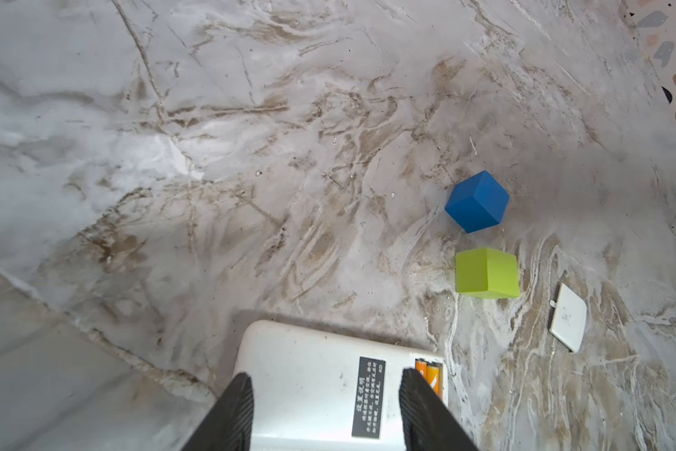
After turning this image 90 degrees to the right, is the lime green cube near (x=486, y=268) in the bottom or top half? Return JSON.
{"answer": "bottom"}
Is the small white square cover near (x=570, y=313) farther from the left or right edge of the photo? Return JSON.
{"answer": "left"}
